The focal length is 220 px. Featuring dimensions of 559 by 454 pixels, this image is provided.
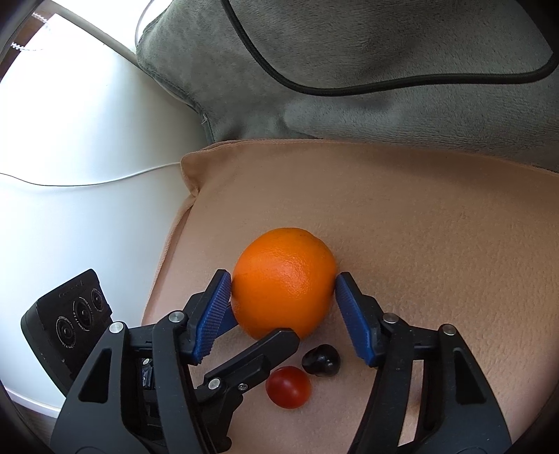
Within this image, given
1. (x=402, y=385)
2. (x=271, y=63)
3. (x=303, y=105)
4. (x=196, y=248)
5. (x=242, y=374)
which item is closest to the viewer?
(x=402, y=385)

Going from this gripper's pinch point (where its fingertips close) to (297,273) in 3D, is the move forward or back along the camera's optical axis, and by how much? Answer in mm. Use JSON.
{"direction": "back", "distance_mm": 27}

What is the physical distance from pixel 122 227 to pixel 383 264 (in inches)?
11.27

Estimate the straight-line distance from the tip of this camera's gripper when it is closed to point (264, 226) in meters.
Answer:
0.074

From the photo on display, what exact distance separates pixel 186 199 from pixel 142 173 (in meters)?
0.077

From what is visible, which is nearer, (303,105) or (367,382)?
(367,382)

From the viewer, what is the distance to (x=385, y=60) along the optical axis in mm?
79

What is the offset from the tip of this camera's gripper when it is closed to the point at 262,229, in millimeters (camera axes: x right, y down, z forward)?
(-18, -29, 65)

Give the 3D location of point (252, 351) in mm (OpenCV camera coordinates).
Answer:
(-14, 63, 89)

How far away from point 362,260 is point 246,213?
12.4 cm

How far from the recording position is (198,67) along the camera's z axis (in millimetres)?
155

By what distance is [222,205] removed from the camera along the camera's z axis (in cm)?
24.3

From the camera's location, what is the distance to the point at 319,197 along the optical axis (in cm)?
17.1

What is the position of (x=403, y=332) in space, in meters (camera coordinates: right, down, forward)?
(0.044, 0.040, 0.060)

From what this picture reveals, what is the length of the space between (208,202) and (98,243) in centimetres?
16.1

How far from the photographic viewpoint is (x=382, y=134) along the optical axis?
5.00 inches

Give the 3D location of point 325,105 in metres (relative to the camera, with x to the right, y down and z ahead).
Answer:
(0.034, -0.089, 0.146)

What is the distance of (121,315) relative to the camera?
22.9 cm

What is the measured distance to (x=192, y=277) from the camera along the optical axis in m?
0.230

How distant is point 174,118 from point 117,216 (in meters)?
0.148

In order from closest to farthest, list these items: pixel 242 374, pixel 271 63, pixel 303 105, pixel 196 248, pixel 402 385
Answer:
pixel 402 385 < pixel 242 374 < pixel 271 63 < pixel 303 105 < pixel 196 248

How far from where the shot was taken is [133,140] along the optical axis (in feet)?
0.680

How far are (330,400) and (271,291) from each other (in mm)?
95

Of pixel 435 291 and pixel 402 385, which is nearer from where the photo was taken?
pixel 402 385

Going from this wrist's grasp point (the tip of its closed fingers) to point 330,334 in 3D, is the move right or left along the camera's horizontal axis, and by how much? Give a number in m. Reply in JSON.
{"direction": "right", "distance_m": 0.032}

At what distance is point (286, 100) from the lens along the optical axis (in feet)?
0.561
